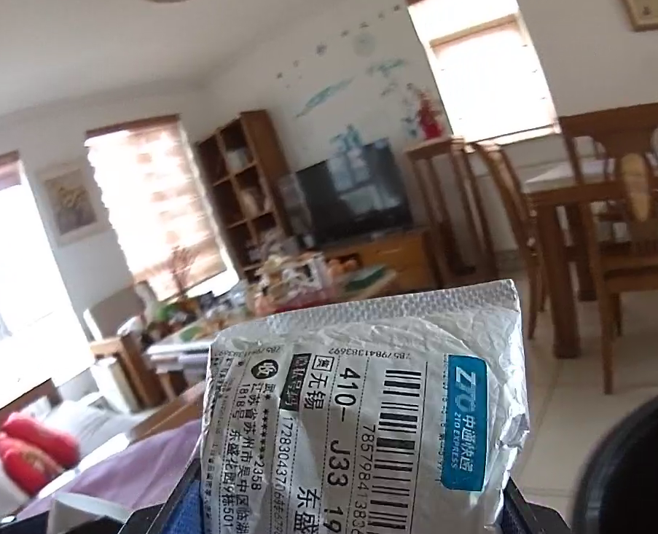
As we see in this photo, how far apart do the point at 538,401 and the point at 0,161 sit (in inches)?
167.55

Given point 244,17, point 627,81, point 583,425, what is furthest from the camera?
point 244,17

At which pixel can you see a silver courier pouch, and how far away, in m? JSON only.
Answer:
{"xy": [366, 474], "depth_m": 0.089}

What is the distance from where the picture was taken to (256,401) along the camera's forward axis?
10.2cm

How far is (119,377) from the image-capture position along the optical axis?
10.179ft

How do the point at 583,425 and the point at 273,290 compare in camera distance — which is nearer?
the point at 583,425

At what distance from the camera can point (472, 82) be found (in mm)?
3337

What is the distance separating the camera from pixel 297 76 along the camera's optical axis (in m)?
4.174

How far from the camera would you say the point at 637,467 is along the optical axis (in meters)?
0.264

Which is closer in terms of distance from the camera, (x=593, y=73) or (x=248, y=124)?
(x=593, y=73)

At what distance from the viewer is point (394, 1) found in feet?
11.187

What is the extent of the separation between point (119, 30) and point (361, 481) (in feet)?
12.801

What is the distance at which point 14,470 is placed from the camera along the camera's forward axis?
994 mm

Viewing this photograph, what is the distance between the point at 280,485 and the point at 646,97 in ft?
11.819

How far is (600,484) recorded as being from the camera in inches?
9.64

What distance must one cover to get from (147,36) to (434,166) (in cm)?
265.7

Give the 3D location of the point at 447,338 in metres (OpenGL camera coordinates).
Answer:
(0.027, -0.016, -0.101)

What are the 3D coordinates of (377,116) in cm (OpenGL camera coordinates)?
(41.8, 134.6, -385.1)
